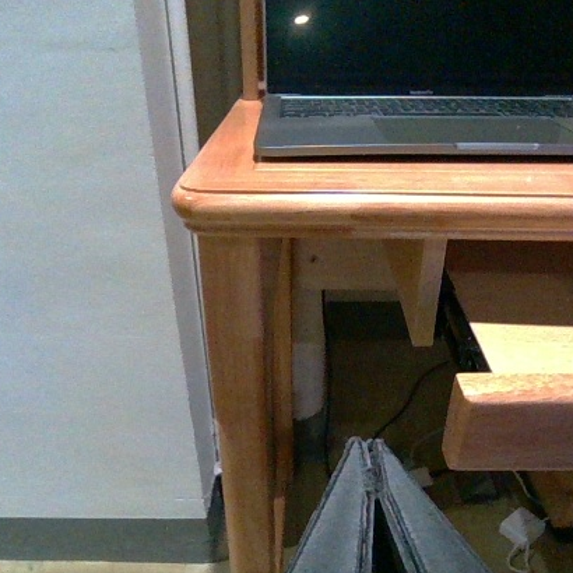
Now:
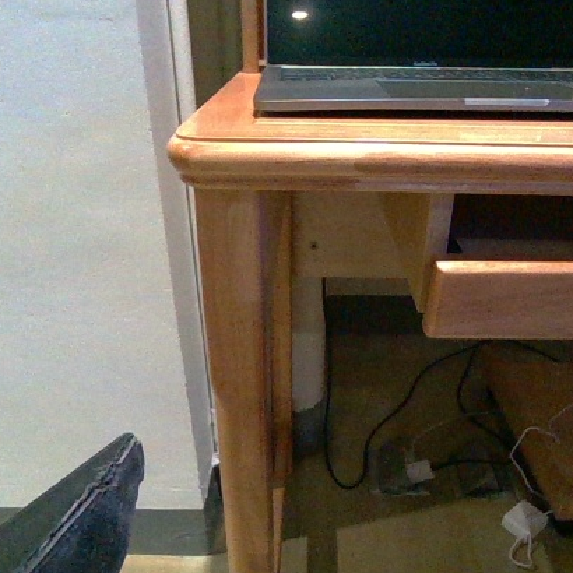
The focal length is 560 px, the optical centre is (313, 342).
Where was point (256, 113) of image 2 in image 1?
[256, 158]
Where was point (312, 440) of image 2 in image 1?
[312, 448]
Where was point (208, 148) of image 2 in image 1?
[211, 200]
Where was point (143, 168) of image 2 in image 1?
[145, 191]
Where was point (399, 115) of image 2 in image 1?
[394, 158]
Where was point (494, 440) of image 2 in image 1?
hidden
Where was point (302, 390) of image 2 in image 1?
[303, 399]
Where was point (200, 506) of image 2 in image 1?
[203, 516]
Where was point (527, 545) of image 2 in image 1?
[524, 552]
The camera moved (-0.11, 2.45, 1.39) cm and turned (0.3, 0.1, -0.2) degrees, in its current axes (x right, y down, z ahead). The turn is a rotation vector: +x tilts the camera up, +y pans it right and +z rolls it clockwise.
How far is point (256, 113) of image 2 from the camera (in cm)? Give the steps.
Match in image 1: (256, 158)
Lens distortion: small
With the camera's turn undone = (256, 158) rotated by (-0.3, -0.1, 0.2) degrees = (256, 161)
Parallax in y = 161 − 113 = 48 px
Pixels from centre = 161 − 342 = -181 px
Depth = (focal length × move down − pixels from centre × move ahead) ÷ parallax = (560 × 2.45 − (-181) × 1.39) ÷ 48 = (1372 − (-251.59)) ÷ 48 = 1623.59 ÷ 48 = 33.8 cm
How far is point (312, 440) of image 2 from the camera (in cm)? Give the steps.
Match in image 1: (312, 448)
Lens distortion: small
With the camera's turn undone = (312, 448) rotated by (-0.3, -0.1, 0.2) degrees = (311, 451)
Parallax in y = 451 − 440 = 11 px
Pixels from centre = 451 − 342 = 109 px
Depth = (focal length × move down − pixels from centre × move ahead) ÷ parallax = (560 × 2.45 − 109 × 1.39) ÷ 11 = (1372 − 151.51) ÷ 11 = 1220.49 ÷ 11 = 111.0 cm
